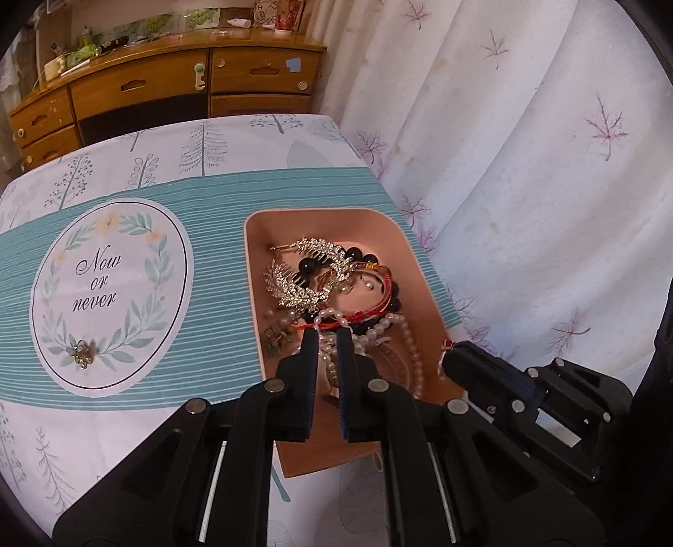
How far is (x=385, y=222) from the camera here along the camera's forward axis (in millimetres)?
227

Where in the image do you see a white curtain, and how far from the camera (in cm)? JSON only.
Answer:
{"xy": [525, 169], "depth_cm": 22.5}

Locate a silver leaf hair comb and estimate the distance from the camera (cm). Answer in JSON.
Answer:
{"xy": [309, 273], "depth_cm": 21.2}

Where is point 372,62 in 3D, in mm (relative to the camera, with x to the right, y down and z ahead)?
(92, -437, 429)

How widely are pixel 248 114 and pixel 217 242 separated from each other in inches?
28.58

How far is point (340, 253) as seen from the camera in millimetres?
222

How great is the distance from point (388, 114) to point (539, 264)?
43.9 centimetres

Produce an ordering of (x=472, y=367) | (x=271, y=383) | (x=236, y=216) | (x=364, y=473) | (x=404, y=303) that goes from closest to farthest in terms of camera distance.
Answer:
1. (x=271, y=383)
2. (x=472, y=367)
3. (x=364, y=473)
4. (x=404, y=303)
5. (x=236, y=216)

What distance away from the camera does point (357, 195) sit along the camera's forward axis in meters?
0.305

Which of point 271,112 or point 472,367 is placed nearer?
point 472,367

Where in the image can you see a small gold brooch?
[82, 353]

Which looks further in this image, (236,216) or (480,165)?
(480,165)

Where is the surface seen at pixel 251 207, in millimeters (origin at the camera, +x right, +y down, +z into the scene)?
(-81, -58, 254)

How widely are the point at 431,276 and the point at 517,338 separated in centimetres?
23.1

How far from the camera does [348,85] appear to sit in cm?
57.7

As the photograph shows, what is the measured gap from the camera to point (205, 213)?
9.31 inches

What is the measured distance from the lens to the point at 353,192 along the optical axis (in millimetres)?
307

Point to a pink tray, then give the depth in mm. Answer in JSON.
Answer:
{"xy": [390, 242], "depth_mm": 231}

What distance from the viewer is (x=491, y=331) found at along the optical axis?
1.217 feet

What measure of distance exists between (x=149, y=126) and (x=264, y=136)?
0.645m

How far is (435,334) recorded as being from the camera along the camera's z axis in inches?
7.18
